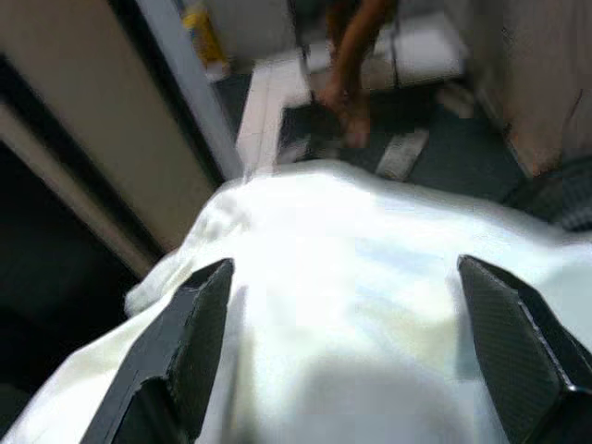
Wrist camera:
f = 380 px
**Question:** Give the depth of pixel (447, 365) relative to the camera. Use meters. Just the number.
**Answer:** 0.100

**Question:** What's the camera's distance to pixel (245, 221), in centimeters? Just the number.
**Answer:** 17.0

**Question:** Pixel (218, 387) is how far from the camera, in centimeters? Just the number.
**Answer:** 10.8

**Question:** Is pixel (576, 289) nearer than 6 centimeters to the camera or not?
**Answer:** no

